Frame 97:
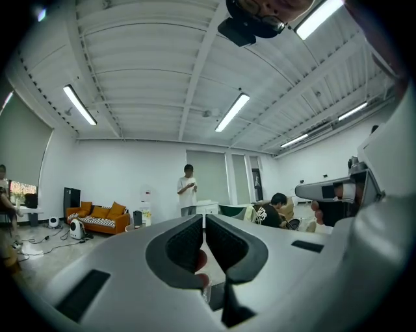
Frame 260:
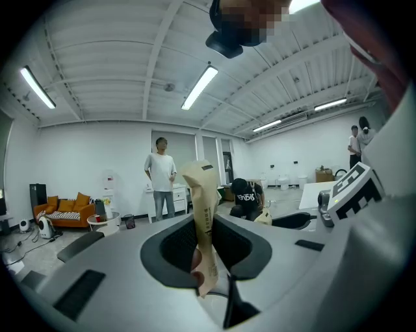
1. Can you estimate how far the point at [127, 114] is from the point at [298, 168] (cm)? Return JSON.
{"answer_cm": 635}
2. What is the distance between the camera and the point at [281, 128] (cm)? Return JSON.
{"answer_cm": 346}
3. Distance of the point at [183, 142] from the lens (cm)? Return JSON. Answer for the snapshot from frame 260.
{"answer_cm": 325}
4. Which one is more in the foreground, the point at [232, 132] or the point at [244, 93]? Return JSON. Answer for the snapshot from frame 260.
{"answer": "point at [244, 93]"}
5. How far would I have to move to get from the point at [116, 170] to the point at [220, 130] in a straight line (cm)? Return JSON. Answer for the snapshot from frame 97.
{"answer_cm": 305}
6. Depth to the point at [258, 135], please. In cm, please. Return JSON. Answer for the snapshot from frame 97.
{"answer_cm": 323}
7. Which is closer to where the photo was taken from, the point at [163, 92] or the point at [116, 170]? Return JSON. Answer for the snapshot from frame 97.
{"answer": "point at [163, 92]"}
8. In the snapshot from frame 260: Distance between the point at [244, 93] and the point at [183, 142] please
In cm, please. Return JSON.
{"answer_cm": 235}
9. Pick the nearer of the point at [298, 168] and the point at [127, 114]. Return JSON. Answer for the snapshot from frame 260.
{"answer": "point at [127, 114]"}
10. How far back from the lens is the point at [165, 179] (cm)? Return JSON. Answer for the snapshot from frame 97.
{"answer_cm": 266}
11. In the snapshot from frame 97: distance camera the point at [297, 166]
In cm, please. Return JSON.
{"answer_cm": 368}
